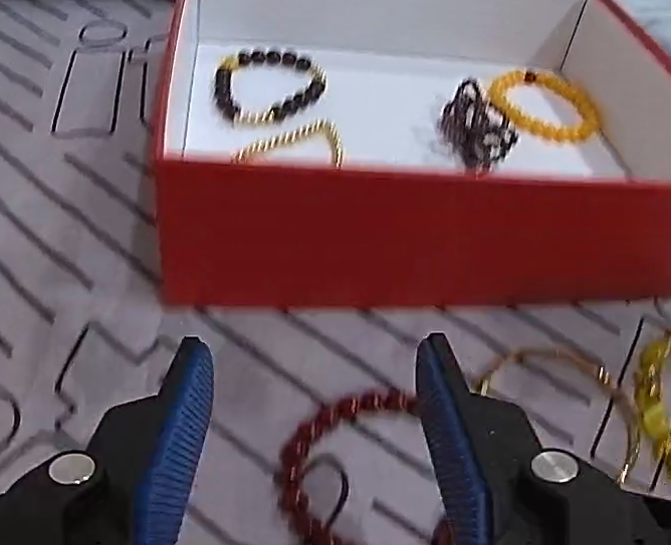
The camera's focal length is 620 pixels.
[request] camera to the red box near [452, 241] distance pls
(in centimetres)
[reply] 19.0 centimetres, roughly.
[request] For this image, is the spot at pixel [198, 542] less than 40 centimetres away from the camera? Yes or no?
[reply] Yes.
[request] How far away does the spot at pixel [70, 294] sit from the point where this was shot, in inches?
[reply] Roughly 7.8 inches from the viewpoint.
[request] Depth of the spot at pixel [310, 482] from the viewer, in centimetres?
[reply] That's 17.3 centimetres.
